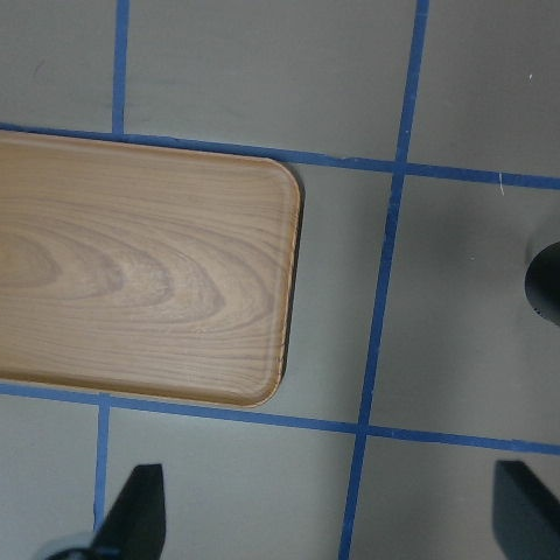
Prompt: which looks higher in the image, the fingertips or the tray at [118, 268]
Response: The tray at [118, 268] is higher in the image.

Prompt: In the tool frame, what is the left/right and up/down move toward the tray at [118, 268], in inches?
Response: It's 6.3 inches left and 1.4 inches up in the gripper's frame.

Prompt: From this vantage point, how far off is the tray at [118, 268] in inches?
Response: Maybe 19.0 inches.

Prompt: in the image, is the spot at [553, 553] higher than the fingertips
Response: No.

